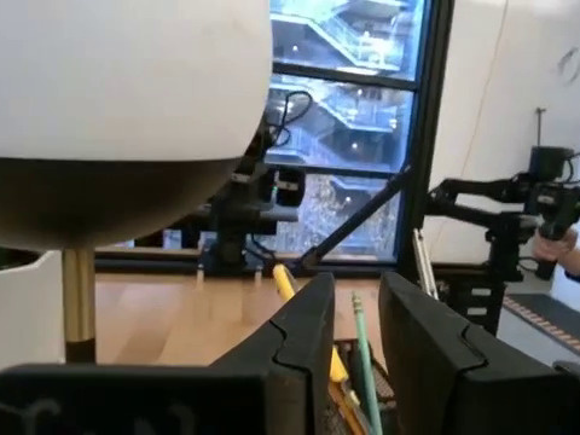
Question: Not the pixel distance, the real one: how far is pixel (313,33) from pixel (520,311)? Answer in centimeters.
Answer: 265.9 cm

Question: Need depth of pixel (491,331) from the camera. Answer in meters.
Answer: 0.860 m

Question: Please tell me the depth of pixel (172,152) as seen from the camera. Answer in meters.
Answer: 0.156 m

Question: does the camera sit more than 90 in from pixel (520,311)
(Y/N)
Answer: Y

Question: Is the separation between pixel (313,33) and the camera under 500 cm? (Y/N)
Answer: Y

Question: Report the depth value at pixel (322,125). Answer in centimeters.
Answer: 293.4 cm

